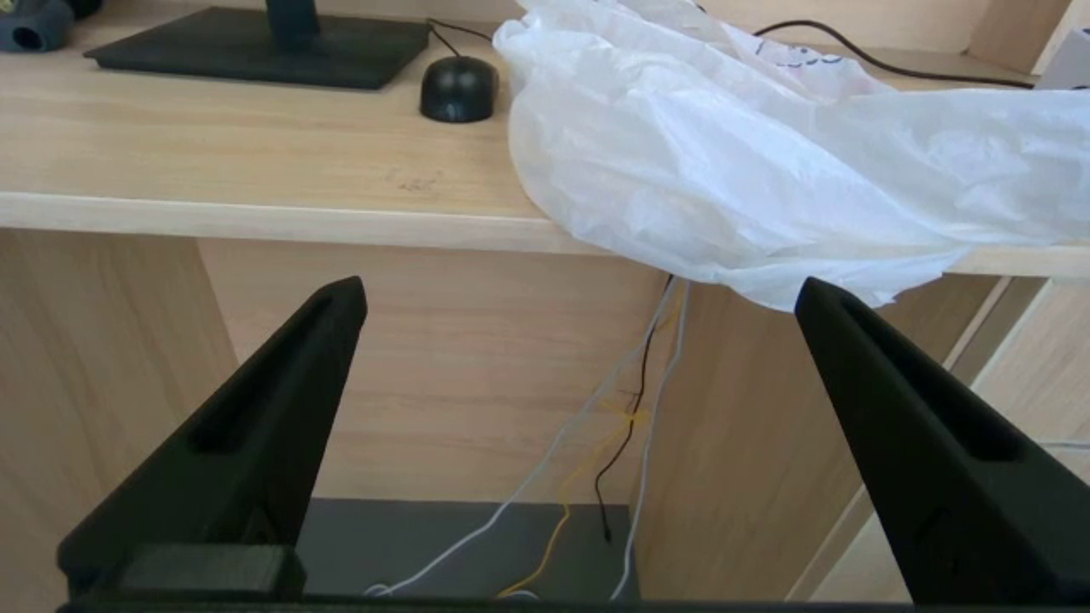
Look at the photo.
Would you mind estimating how wide the black mouse @ (455,89) is? Answer: 5.1 centimeters
Measure the straight-line distance from the black mouse @ (455,89) to the bag @ (768,154). Answer: 22.6 centimeters
Nearer to camera: the black mouse @ (455,89), or the bag @ (768,154)? Answer: the bag
